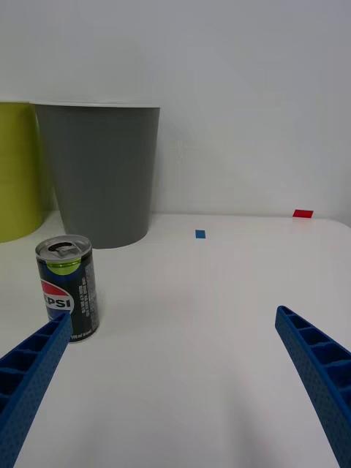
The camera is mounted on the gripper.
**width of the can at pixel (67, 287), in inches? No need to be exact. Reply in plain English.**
A grasp on the can at pixel (67, 287) requires a jaw opening of about 2in.

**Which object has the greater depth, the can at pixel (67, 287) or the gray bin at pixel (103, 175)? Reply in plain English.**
Ranking the can at pixel (67, 287) and the gray bin at pixel (103, 175) by depth, the farther comes out as the gray bin.

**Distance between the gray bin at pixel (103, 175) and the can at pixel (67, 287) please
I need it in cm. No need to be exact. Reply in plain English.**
The estimated distance from the can at pixel (67, 287) to the gray bin at pixel (103, 175) is 21cm.

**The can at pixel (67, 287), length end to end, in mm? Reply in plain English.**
The object referred to as the can at pixel (67, 287) is roughly 113mm long.

